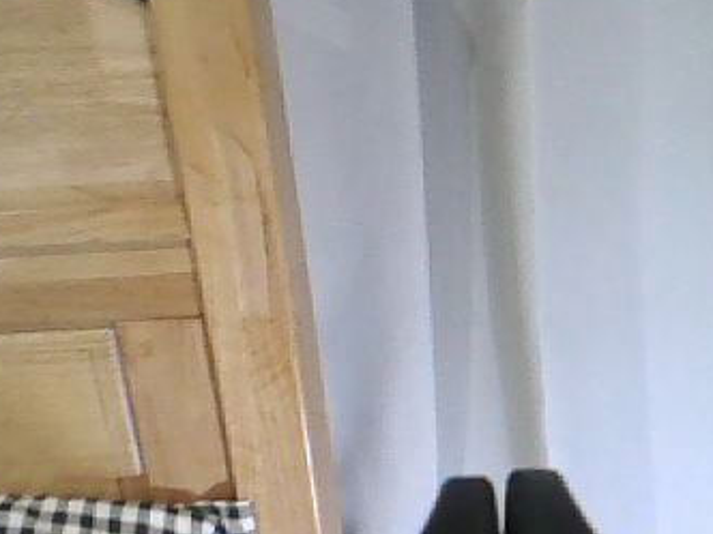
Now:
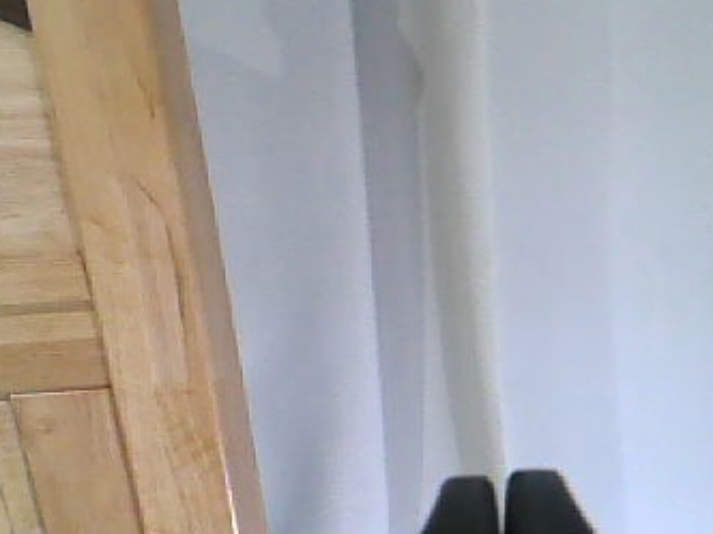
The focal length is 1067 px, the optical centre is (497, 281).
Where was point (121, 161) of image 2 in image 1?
[219, 116]
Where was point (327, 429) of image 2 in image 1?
[384, 367]
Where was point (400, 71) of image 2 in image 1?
[455, 44]
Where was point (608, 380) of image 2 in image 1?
[638, 324]
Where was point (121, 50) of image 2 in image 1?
[222, 19]
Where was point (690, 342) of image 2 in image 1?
[712, 290]
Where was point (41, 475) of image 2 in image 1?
[140, 394]
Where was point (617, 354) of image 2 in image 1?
[646, 301]
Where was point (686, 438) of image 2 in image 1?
[707, 378]
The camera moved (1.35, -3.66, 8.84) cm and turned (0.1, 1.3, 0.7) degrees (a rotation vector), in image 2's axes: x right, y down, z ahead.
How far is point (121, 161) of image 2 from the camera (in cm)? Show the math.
Same point in image 1: (219, 116)
Lens distortion: small
Corrected for the turn = (219, 116) rotated by (-0.1, -1.3, -0.7) degrees = (191, 120)
Parallax in x = 191 - 121 = 70 px
Pixels from centre = 191 - 497 = -306 px
Depth = (focal length * move right - pixels from centre * move ahead) / parallax = (1067 * 1.35 - (-306) * 8.84) / 70 = (1440.45 - (-2705.04)) / 70 = 4145.49 / 70 = 59.2 cm
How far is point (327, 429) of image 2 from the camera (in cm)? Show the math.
Same point in image 1: (384, 367)
Lens distortion: small
Corrected for the turn = (384, 367) rotated by (-0.1, -1.3, -0.7) degrees = (361, 371)
Parallax in y = 371 - 429 = -58 px
Pixels from centre = 371 - 281 = 90 px
Depth = (focal length * move down - pixels from centre * move ahead) / parallax = (1067 * (-3.66) - 90 * 8.84) / (-58) = (-3905.22 - 795.6) / (-58) = -4700.82 / (-58) = 81.0 cm
